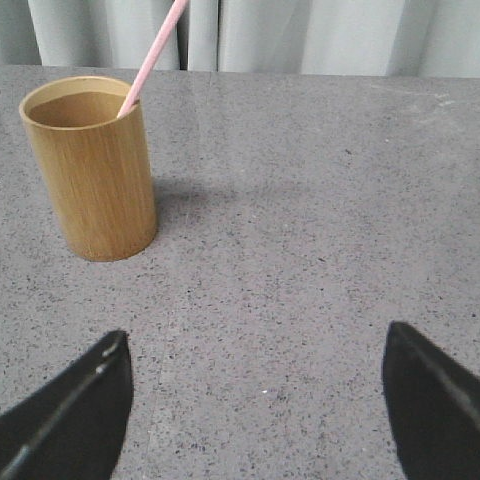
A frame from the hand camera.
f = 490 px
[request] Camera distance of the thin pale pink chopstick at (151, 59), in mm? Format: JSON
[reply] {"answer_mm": 333}
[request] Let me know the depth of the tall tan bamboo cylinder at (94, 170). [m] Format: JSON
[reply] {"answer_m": 0.348}
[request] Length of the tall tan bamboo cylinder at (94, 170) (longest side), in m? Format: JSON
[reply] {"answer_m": 0.146}
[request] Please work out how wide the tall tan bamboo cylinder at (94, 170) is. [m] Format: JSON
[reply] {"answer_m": 0.078}
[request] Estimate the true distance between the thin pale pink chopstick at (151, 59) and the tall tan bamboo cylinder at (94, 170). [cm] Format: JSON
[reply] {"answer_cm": 8.6}
